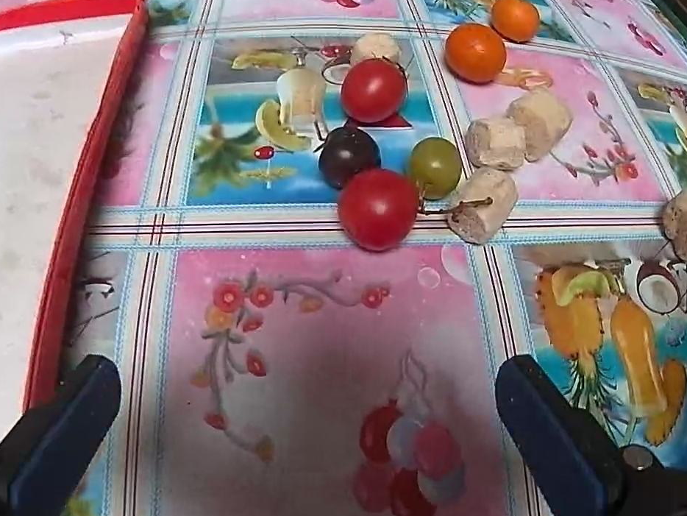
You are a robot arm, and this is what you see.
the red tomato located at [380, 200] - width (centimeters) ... 3.0
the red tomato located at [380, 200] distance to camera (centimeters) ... 16.4
